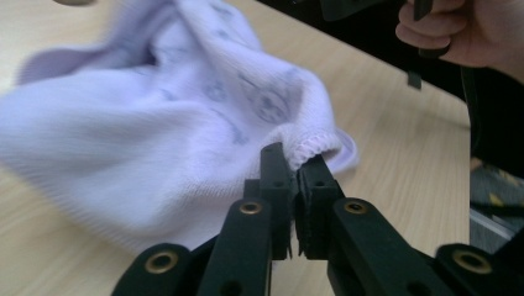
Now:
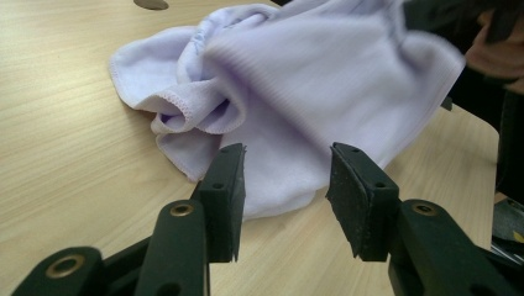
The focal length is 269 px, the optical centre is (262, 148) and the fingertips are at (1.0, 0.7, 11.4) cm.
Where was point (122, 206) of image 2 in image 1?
[17, 272]
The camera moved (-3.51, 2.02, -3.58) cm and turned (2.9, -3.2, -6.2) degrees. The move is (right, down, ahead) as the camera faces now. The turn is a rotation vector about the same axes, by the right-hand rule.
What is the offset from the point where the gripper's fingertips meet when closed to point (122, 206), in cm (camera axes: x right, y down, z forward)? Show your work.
Same point in image 1: (17, 272)
Lens distortion: small
Corrected for the turn = (17, 272) rotated by (-2.9, 3.2, 6.2) degrees = (26, 256)
Disparity in x = 26 − 122 = -96 px
Pixels from centre = 26 − 262 = -236 px
Depth = (focal length × move right − pixels from centre × move ahead) / disparity = (269 × (-3.51) − (-236) × (-3.58)) / (-96) = (-944.19 − 844.88) / (-96) = -1789.07 / (-96) = 18.6 cm
Right of the camera = (x − centre x) × depth / focal length = (122 − 262) × 18.6 / 269 = -9.7 cm
Down from the camera = (y − centre y) × depth / focal length = (206 − 148) × 18.6 / 269 = 4.0 cm
Offset = (right, down, depth) − fingertips = (-9.7, 4.0, 18.6) − (1.0, 0.7, 11.4) = (-10.7, 3.3, 7.2) cm
If I closed now, would that point be between the fingertips? no
